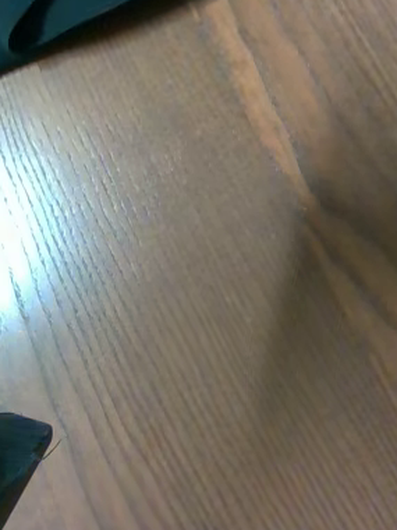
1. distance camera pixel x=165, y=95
25.3 centimeters.
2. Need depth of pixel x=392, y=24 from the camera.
25.5 centimeters.
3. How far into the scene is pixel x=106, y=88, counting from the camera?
25.3 centimeters.
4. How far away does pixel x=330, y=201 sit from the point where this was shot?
25.4 centimeters.
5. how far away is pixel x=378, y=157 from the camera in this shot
25.5 centimeters.
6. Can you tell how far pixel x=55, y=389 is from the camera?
25.1 centimeters.
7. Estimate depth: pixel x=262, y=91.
25.4 centimeters.
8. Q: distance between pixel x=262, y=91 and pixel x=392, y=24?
9.0 centimeters.
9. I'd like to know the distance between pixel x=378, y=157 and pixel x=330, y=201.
3.8 centimeters.
